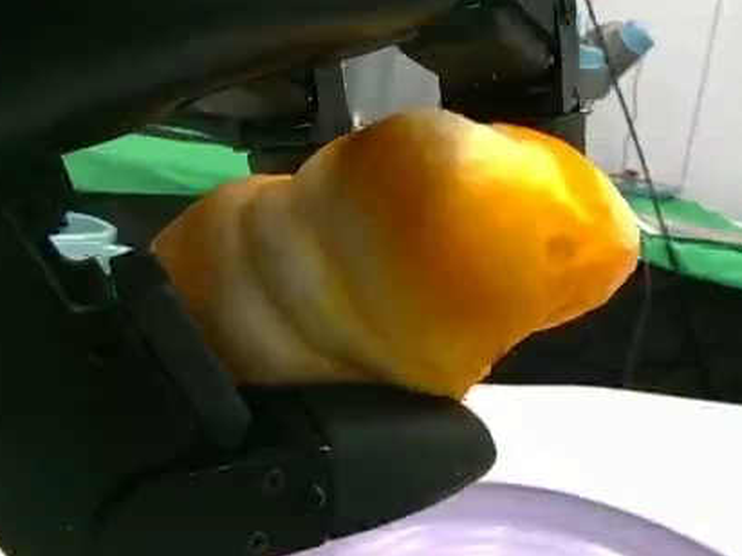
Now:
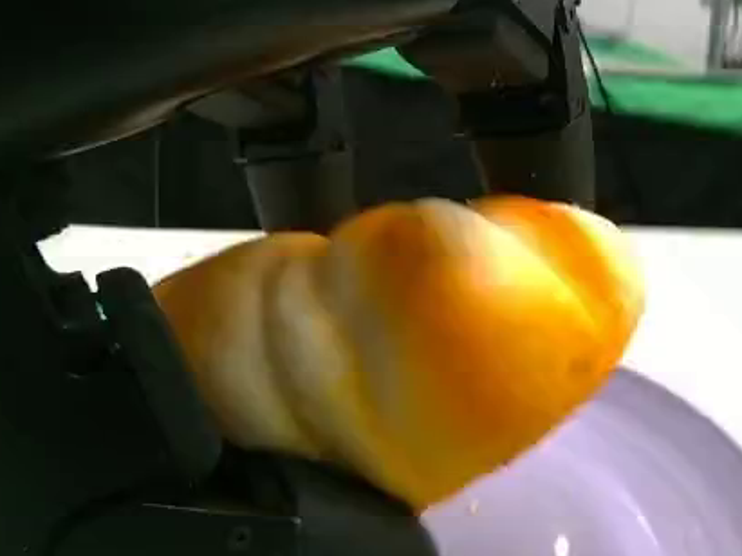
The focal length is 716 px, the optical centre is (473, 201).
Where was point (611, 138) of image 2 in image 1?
[673, 295]
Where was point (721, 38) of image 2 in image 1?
out of view
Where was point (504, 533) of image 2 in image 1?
out of view
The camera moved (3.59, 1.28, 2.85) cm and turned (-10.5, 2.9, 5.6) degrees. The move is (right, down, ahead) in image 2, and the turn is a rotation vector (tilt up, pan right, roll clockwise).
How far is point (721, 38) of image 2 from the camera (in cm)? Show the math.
In image 1: out of view, so can't triangulate
Estimated depth ≈ 137.1 cm
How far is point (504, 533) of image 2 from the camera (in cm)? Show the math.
In image 1: out of view, so can't triangulate
Estimated depth ≈ 20.7 cm
